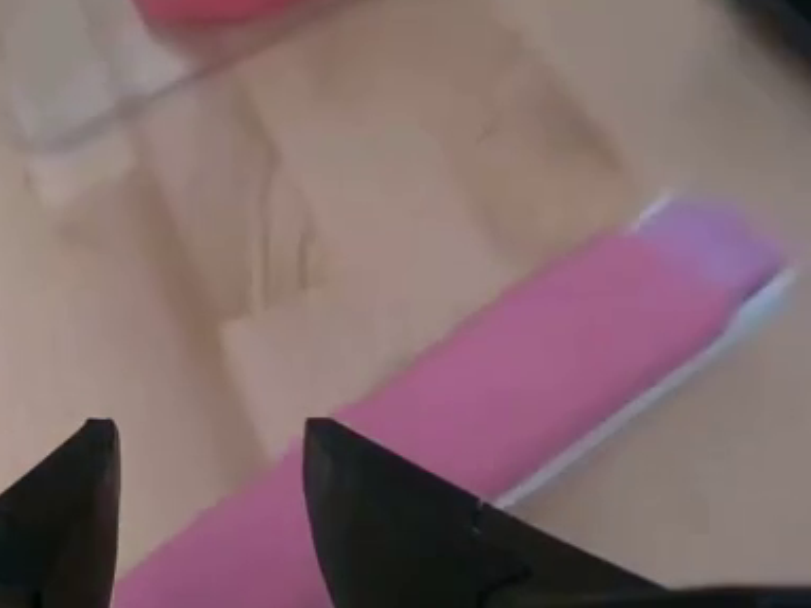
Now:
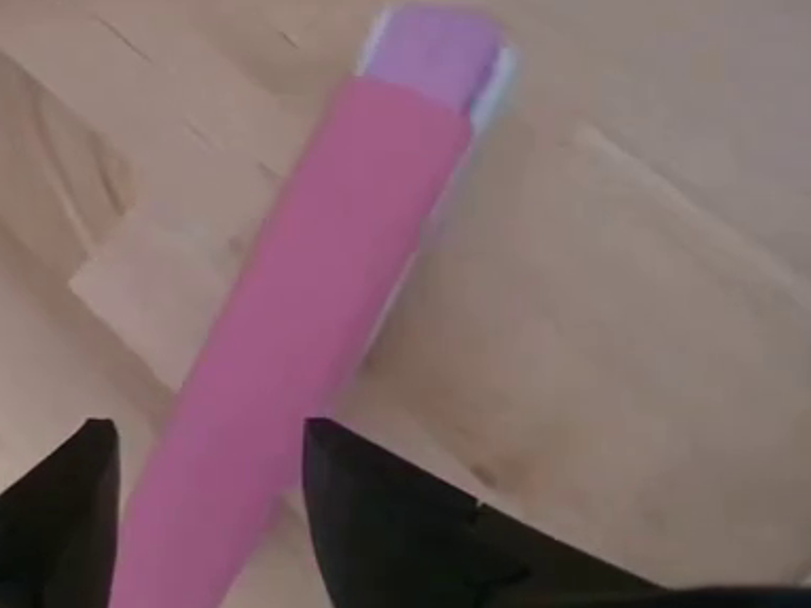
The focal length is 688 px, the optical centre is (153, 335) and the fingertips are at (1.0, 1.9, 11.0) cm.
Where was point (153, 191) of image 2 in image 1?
[342, 281]
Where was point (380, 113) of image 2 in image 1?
[637, 265]
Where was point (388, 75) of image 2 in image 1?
[657, 242]
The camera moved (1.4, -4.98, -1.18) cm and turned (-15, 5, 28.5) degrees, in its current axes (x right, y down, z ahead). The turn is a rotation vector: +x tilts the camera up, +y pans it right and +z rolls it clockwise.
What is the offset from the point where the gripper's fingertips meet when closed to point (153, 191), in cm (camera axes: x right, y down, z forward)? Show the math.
In image 1: (342, 281)
Lens distortion: small
With the camera's turn undone = (342, 281) rotated by (15, -5, -28.5) degrees = (195, 26)
Disparity in y = 26 − 191 = -165 px
Pixels from centre = 26 − 335 = -309 px
Depth = (focal length × move down − pixels from centre × move ahead) / disparity = (688 × (-4.98) − (-309) × (-1.18)) / (-165) = (-3426.24 − 364.62) / (-165) = -3790.86 / (-165) = 23.0 cm
Right of the camera = (x − centre x) × depth / focal length = (153 − 153) × 23.0 / 688 = 0.0 cm
Down from the camera = (y − centre y) × depth / focal length = (191 − 335) × 23.0 / 688 = -4.8 cm
Offset = (right, down, depth) − fingertips = (0.0, -4.8, 23.0) − (1.0, 1.9, 11.0) = (-1.0, -6.7, 12.0) cm
Between the fingers? no
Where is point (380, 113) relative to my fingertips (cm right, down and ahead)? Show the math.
In image 1: (637, 265)
Lens distortion: small
With the camera's turn undone = (637, 265) rotated by (15, -5, -28.5) degrees = (460, -138)
Disparity in y = -138 − 113 = -251 px
Pixels from centre = -138 − 335 = -473 px
Depth = (focal length × move down − pixels from centre × move ahead) / disparity = (688 × (-4.98) − (-473) × (-1.18)) / (-251) = (-3426.24 − 558.14) / (-251) = -3984.38 / (-251) = 15.9 cm
Right of the camera = (x − centre x) × depth / focal length = (380 − 153) × 15.9 / 688 = 5.2 cm
Down from the camera = (y − centre y) × depth / focal length = (113 − 335) × 15.9 / 688 = -5.1 cm
Offset = (right, down, depth) − fingertips = (5.2, -5.1, 15.9) − (1.0, 1.9, 11.0) = (4.2, -7.0, 4.9) cm
Between the fingers? no
